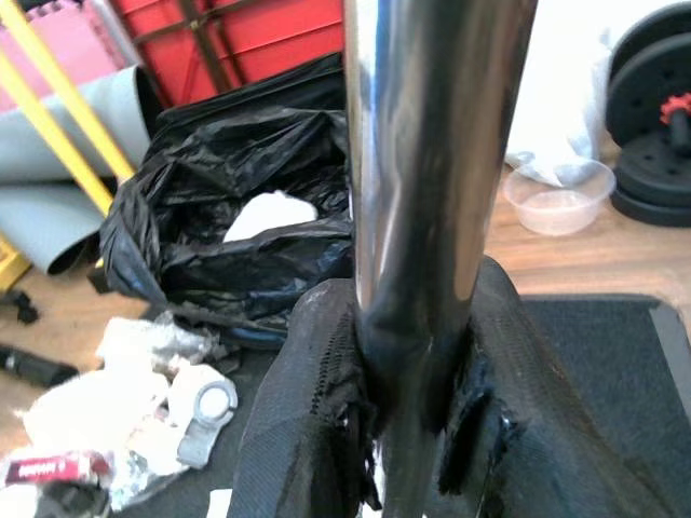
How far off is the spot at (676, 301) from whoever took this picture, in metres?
Around 0.595 metres.
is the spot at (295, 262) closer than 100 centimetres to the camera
Yes
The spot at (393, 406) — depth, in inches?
The depth is 2.9 inches.
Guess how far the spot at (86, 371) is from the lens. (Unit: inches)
The depth is 34.4 inches.
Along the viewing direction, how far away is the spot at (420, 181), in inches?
It's about 2.7 inches away.
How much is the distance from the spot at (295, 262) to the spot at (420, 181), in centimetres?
I get 57.6 centimetres.
